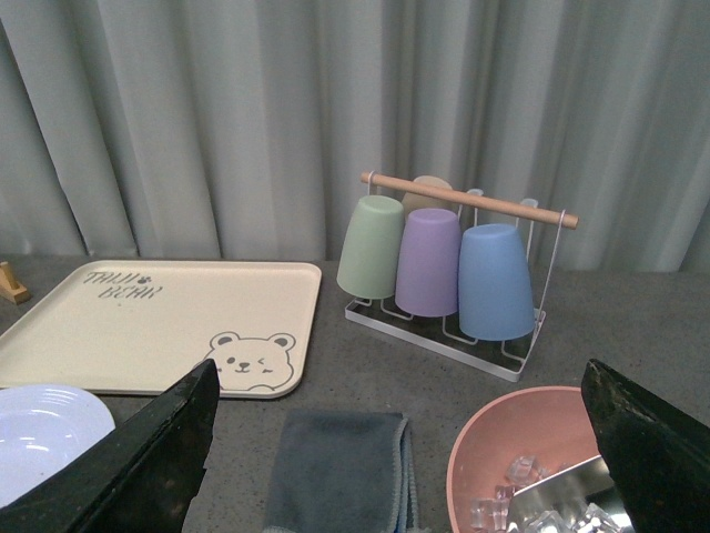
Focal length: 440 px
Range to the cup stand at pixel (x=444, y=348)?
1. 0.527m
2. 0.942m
1

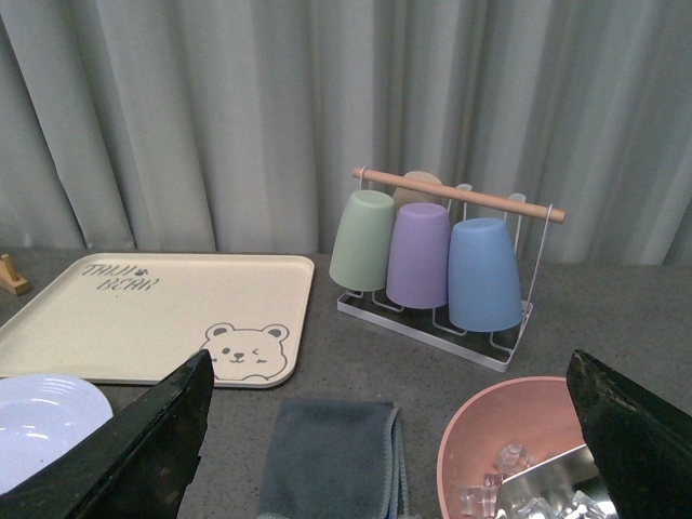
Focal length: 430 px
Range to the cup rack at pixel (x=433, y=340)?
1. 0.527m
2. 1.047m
1

